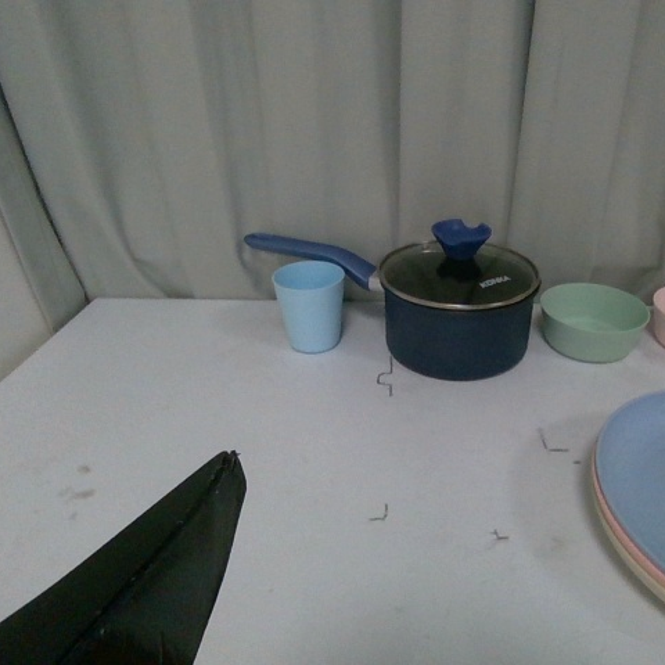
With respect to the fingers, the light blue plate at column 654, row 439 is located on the right.
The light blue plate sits 0.46 meters from the camera.
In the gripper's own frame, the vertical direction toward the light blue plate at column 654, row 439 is down.
